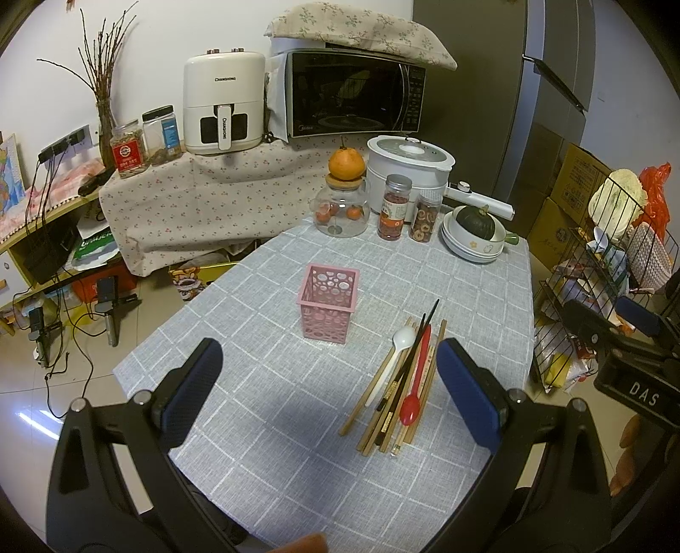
Taking depth into account, the point at (244, 217) and the point at (184, 417) are 0.726 metres apart.
The point at (318, 245) and the point at (483, 343) are 0.401 metres apart.
The distance between the lens and the point at (483, 343) is 0.404 metres.
Looking at the point at (516, 220) and the point at (184, 417), the one further back is the point at (516, 220).
